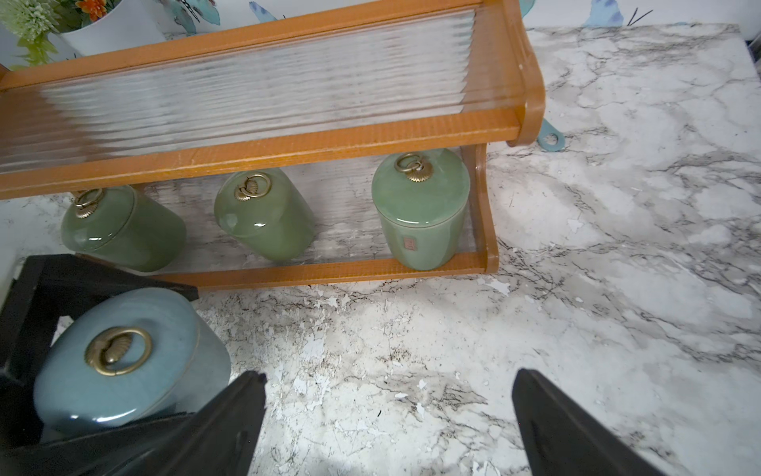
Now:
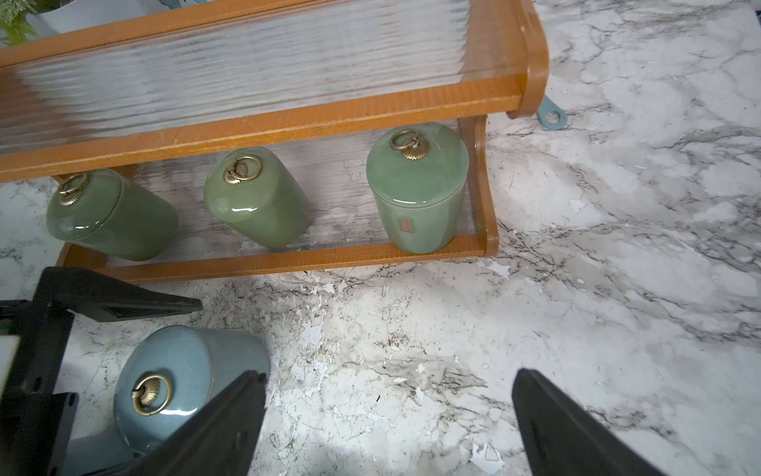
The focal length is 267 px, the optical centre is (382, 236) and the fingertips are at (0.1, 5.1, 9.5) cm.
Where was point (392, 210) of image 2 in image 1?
[396, 229]
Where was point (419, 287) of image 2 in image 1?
[421, 302]
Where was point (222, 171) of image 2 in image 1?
[232, 188]
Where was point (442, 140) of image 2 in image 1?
[444, 163]
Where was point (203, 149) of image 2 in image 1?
[218, 170]
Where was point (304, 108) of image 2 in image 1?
[315, 134]
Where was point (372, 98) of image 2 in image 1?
[379, 126]
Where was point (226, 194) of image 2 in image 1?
[235, 210]
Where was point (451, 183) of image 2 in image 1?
[453, 205]
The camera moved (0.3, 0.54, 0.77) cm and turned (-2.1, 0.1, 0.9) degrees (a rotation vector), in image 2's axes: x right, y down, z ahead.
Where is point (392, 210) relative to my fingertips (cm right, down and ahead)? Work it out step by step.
Same point in image 1: (396, 229)
Lens distortion: small
Without the rotation = (396, 229) rotated by (2.1, -0.1, -0.9) degrees = (395, 219)
Disparity in y = 219 − 210 = 9 px, too small to triangulate
Depth by eye ≈ 20.1 cm
Right of the camera ≈ 0.8 cm
Down from the camera ≈ -1.8 cm
Offset = (right, down, depth) − fingertips = (0.8, -1.8, 20.1) − (0.1, 5.1, 9.5) = (0.7, -6.9, 10.6) cm
Is that point where the fingertips would close? no
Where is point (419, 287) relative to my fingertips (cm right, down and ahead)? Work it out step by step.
Same point in image 1: (421, 302)
Lens distortion: small
Without the rotation = (421, 302) rotated by (2.1, -0.1, -0.9) degrees = (421, 291)
Disparity in y = 291 − 287 = 4 px, too small to triangulate
Depth by eye ≈ 27.5 cm
Right of the camera ≈ 3.9 cm
Down from the camera ≈ 4.9 cm
Offset = (right, down, depth) − fingertips = (3.9, 4.9, 27.5) − (0.1, 5.1, 9.5) = (3.8, -0.2, 18.0) cm
Is that point where the fingertips would close? no
